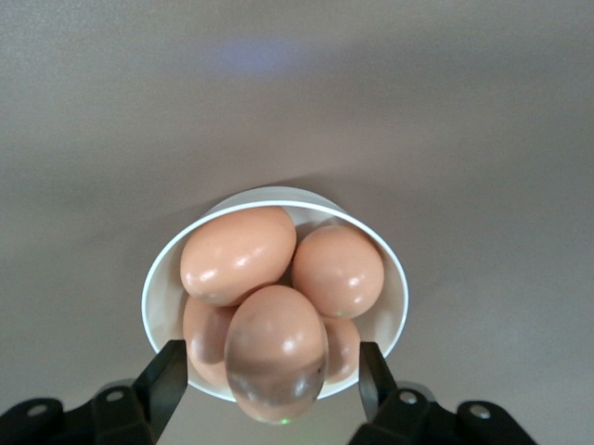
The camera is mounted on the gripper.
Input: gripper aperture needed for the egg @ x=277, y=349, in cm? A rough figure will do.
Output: 4
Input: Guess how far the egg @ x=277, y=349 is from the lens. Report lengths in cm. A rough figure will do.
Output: 14
